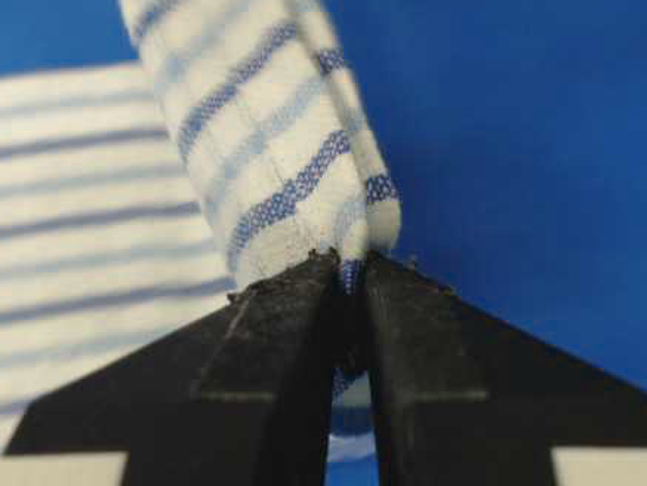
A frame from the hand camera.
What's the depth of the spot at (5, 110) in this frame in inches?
12.6
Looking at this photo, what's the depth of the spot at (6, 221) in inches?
12.0
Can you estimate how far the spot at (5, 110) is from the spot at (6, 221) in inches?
1.6
